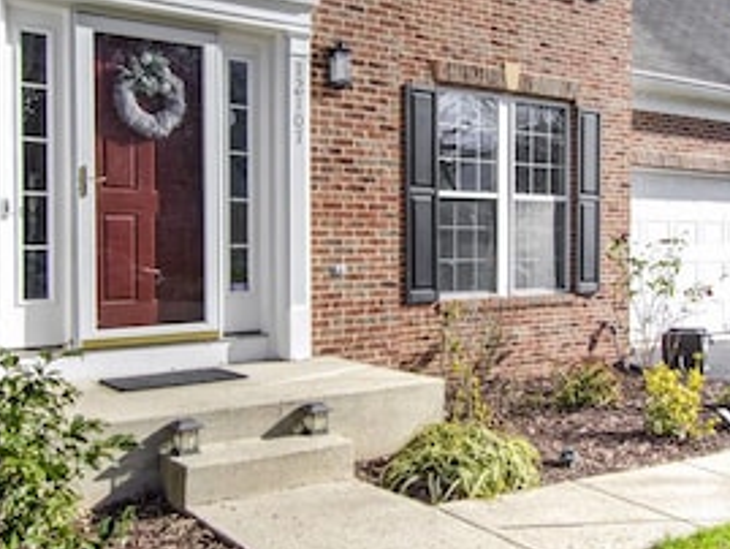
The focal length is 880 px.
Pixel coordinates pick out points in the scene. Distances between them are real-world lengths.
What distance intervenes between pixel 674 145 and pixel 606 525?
689 centimetres

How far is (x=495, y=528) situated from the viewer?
4423 mm

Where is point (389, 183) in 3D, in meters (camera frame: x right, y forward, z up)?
(0.21, 7.12, 0.74)

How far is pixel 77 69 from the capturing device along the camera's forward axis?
18.7 ft

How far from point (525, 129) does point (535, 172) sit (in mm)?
433

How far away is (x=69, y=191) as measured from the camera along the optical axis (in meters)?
5.65

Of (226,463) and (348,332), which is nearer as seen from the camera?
(226,463)

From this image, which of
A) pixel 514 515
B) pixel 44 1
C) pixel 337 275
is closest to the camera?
pixel 514 515

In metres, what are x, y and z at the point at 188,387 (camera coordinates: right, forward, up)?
(-1.10, 5.58, -0.70)

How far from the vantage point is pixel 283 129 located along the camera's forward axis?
6.50m

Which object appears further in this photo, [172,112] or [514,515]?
[172,112]

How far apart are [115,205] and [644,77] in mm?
6364

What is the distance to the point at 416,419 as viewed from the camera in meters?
5.86

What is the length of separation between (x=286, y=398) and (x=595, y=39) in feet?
17.6

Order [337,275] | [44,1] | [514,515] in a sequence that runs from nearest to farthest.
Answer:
[514,515] → [44,1] → [337,275]

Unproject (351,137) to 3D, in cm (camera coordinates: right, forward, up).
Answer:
(-10, 691, 108)

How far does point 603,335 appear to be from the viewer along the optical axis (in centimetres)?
873

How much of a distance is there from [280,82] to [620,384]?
414 centimetres

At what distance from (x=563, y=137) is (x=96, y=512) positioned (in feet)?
18.8

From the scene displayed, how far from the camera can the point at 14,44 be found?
555cm

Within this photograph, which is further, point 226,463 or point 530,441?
point 530,441

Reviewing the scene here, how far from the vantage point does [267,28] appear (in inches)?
252

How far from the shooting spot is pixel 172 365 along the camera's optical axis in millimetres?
6088
